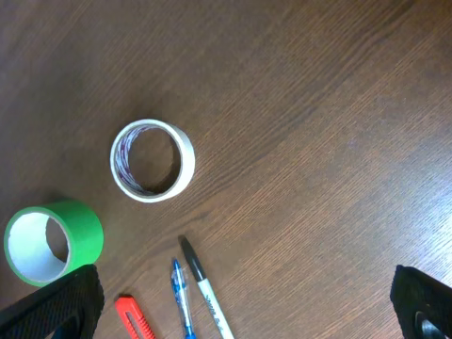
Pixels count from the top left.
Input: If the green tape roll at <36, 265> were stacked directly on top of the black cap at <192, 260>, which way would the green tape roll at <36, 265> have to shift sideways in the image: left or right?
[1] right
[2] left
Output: [1] right
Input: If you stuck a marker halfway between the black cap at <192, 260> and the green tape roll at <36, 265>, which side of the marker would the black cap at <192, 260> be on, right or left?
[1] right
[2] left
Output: [1] right
